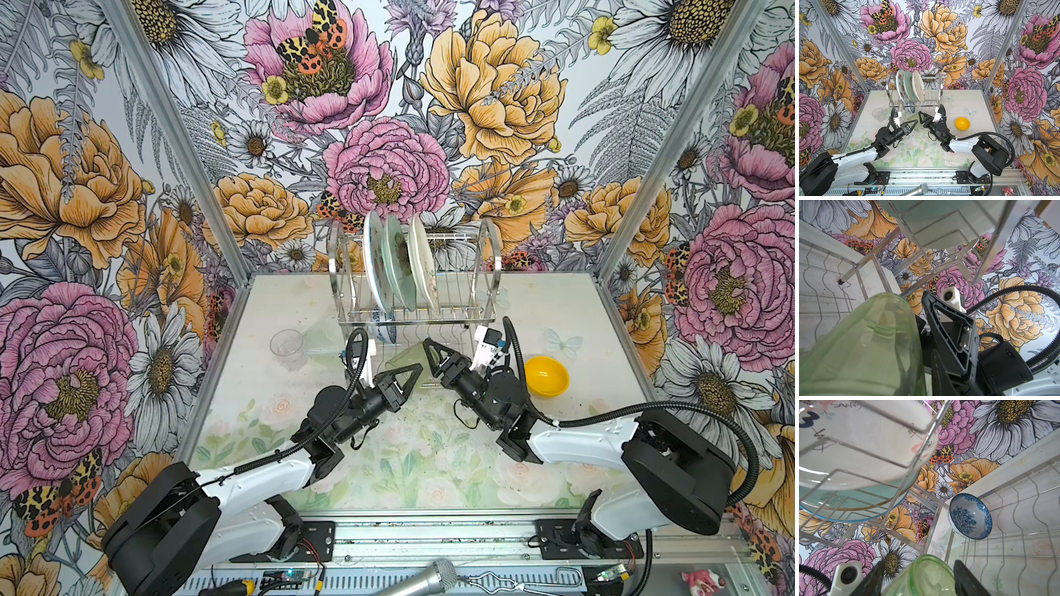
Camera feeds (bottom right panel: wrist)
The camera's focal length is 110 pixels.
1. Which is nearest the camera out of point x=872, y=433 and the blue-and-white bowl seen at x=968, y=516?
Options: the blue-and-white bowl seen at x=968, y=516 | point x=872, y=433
point x=872, y=433
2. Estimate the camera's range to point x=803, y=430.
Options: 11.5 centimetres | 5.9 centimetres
11.5 centimetres
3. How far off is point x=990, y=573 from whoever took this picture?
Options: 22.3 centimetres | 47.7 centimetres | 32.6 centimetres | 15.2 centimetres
22.3 centimetres
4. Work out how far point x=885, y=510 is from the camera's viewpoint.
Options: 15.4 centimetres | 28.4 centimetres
15.4 centimetres
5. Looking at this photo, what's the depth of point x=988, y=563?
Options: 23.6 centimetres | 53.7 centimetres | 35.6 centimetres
23.6 centimetres
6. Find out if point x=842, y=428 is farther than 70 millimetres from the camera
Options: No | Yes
Yes
